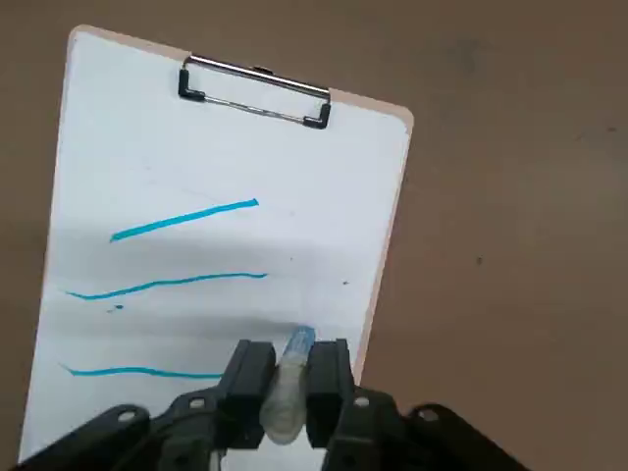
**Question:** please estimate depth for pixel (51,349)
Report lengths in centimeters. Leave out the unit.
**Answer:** 23.7

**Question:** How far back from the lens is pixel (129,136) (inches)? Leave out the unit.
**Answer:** 9.1

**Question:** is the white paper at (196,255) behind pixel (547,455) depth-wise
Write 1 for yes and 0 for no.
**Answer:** 0

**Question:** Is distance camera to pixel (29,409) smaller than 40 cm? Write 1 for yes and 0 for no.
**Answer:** 1

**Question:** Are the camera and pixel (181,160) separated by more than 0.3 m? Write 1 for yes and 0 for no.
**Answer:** 0

